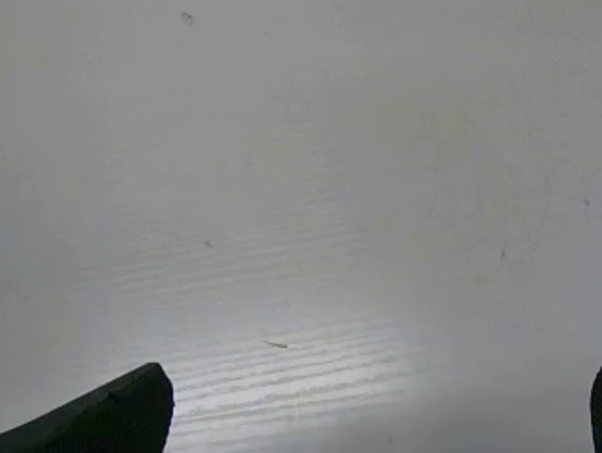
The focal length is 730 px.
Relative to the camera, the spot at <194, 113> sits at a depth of 36.7 cm.
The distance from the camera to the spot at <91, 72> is 37.6 cm.
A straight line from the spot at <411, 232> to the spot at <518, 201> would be 5.5 cm long.
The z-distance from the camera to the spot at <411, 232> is 34.6 cm.
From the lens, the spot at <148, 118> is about 36.8 cm away.
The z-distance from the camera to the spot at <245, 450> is 32.4 cm.
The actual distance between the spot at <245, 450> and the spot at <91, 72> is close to 19.7 cm.
